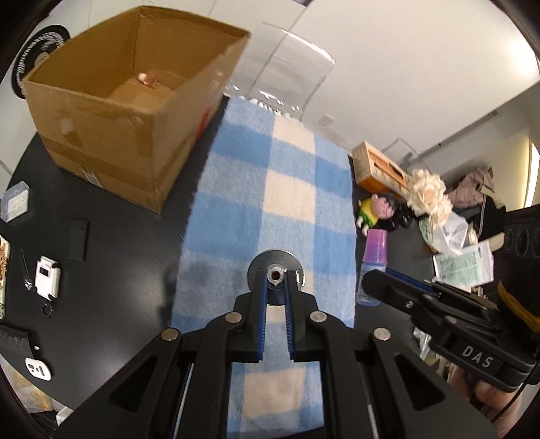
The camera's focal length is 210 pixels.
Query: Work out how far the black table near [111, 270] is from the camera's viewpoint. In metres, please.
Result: 0.238 m
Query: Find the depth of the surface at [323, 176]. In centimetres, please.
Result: 50.9 cm
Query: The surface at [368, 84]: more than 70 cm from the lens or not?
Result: Yep
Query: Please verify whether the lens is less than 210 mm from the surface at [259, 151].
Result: Nope
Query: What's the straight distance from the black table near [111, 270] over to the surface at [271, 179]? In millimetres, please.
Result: 348 mm
